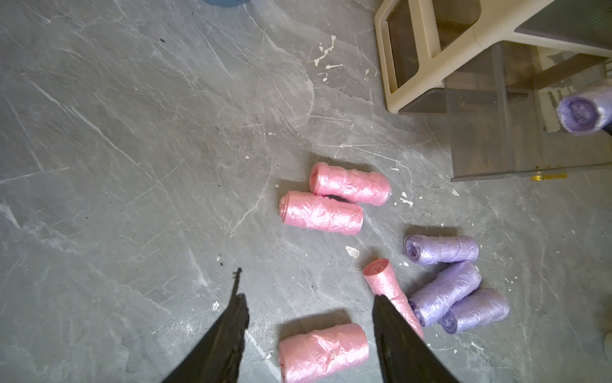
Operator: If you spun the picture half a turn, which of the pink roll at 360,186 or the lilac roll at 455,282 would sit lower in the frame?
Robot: the pink roll
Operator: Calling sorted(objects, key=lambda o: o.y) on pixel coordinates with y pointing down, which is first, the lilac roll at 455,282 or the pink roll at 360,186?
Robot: the pink roll
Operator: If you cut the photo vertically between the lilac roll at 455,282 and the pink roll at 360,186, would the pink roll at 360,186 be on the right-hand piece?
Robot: no
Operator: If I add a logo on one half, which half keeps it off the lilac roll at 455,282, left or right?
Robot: left
